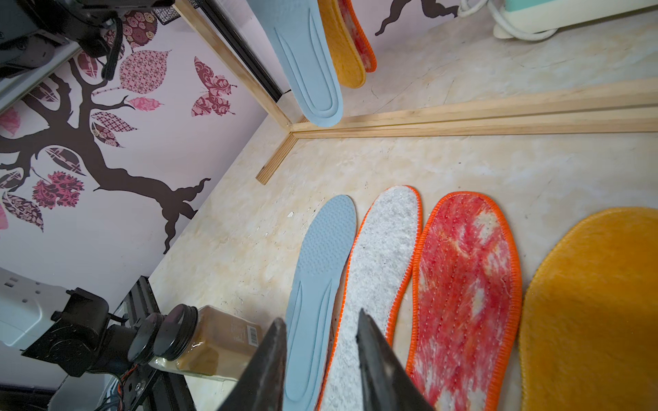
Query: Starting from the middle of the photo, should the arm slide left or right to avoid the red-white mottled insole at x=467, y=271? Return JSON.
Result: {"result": "left"}
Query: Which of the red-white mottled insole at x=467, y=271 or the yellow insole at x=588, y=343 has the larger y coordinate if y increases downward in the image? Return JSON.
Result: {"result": "the yellow insole"}
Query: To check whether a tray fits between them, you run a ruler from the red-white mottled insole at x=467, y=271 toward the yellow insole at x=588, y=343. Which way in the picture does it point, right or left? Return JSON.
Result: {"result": "right"}
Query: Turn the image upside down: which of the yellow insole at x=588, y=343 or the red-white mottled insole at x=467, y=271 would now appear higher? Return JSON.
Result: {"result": "the yellow insole"}
